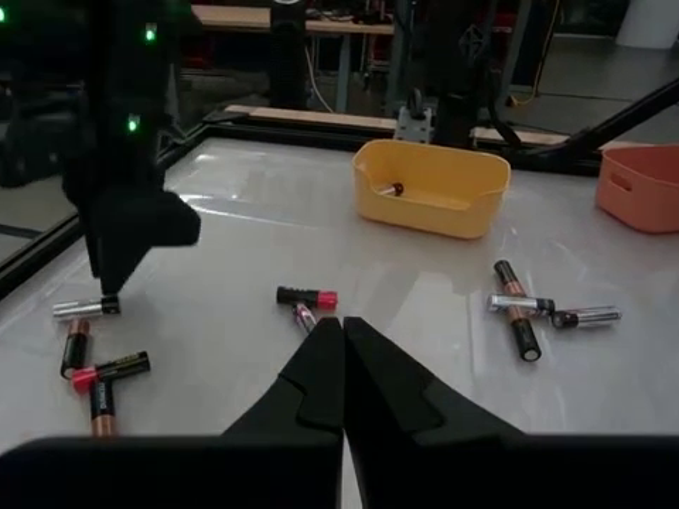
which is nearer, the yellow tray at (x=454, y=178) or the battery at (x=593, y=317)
battery
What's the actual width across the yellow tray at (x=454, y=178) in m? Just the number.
0.146
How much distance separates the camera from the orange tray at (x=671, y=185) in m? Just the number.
0.441
